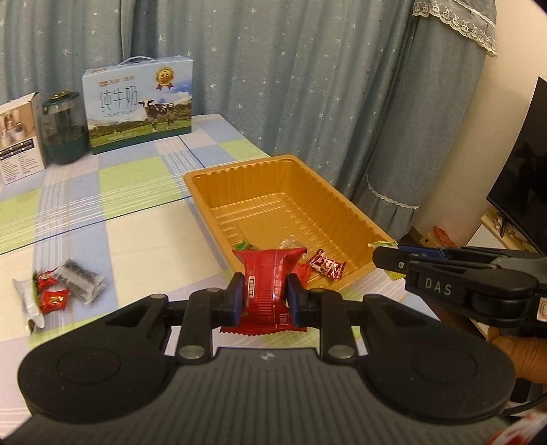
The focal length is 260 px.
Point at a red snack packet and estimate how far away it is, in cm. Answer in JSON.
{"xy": [265, 314], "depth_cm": 13.1}
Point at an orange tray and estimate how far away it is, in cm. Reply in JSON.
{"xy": [263, 201], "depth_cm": 46.5}
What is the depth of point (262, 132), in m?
1.019
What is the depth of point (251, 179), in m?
0.448
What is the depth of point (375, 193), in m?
1.315
